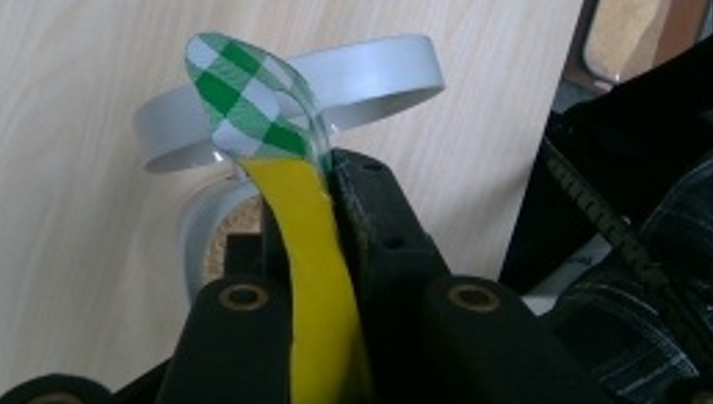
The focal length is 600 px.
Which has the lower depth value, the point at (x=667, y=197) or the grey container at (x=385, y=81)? That would be the grey container at (x=385, y=81).
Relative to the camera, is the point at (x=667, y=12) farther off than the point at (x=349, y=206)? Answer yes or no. Yes.
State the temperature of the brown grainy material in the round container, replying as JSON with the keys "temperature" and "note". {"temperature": null, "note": "The temperature can't be told from the photo."}
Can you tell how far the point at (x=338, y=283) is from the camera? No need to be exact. 8cm.
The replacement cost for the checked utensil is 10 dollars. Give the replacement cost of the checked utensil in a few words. 10 dollars
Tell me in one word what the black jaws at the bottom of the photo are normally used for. Gripping
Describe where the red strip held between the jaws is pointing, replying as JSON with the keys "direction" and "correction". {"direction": "up and slightly to the left, away from the jaws", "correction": "The strip held between the jaws is yellow, not red."}
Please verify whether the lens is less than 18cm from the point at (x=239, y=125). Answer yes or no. Yes.
